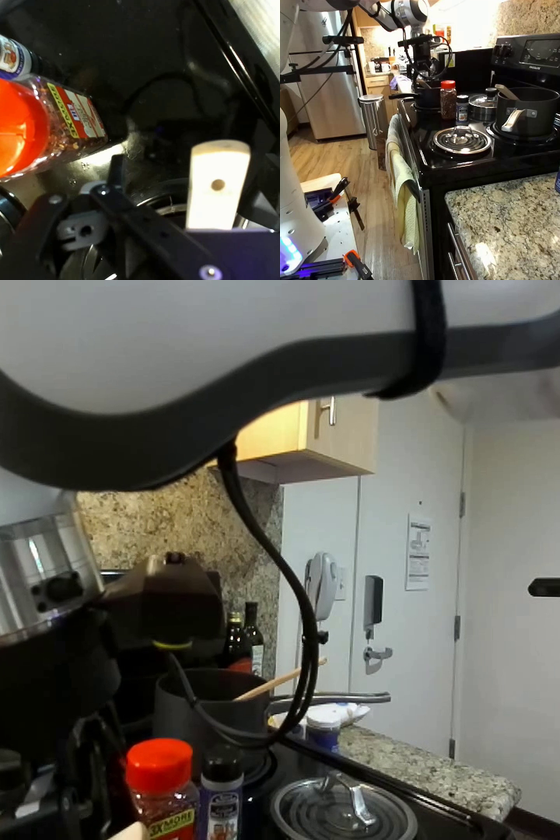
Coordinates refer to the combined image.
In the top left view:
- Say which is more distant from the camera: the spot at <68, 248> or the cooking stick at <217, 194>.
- The cooking stick at <217, 194>.
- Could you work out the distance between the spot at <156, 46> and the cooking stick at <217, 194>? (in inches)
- 7.5in.
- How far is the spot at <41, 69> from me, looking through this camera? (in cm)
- 30.5cm.
